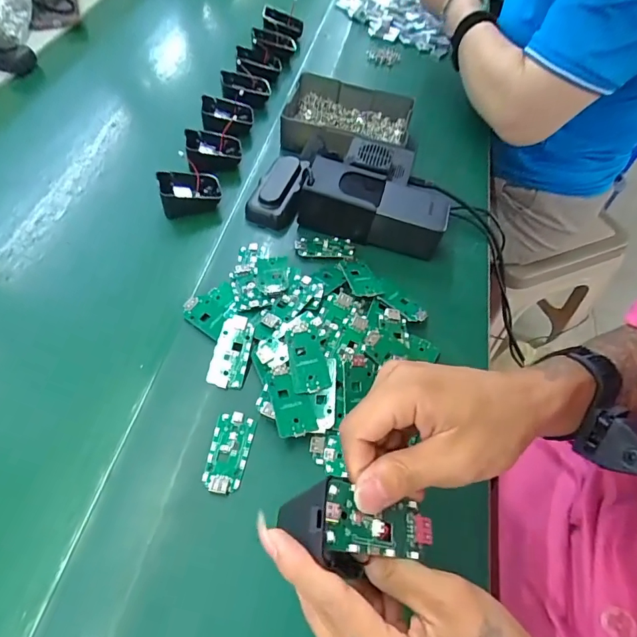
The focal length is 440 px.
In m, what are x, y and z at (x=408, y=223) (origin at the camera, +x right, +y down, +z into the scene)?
(0.094, -0.100, 0.464)

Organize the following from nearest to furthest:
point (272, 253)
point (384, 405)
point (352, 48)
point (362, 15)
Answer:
point (384, 405) < point (272, 253) < point (352, 48) < point (362, 15)

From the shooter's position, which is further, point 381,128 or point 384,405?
point 381,128

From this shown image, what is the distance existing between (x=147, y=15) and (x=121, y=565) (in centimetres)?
112.1

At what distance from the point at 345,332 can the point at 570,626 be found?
29.6 cm

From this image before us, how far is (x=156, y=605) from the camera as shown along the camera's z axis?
299mm

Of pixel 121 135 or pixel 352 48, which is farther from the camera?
pixel 352 48

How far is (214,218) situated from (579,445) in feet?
1.41

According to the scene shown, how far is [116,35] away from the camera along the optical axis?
0.84m

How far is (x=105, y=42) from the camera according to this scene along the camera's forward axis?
0.81 metres

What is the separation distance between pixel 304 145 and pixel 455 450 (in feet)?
1.50

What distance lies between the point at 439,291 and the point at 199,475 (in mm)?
298

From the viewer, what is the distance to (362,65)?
2.478 feet

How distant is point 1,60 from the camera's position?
65.6 cm

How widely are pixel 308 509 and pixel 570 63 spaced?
601 millimetres

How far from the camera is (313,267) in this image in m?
0.47

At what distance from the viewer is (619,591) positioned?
345 millimetres

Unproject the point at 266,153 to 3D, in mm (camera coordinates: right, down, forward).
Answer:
(-68, -217, 586)

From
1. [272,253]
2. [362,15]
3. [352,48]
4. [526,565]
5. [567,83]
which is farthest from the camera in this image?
[362,15]

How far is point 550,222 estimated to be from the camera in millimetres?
771

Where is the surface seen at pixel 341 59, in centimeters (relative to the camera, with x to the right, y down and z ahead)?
(3.9, -43.6, 74.8)

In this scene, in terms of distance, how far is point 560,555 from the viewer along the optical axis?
0.38 metres

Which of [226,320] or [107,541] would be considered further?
[226,320]
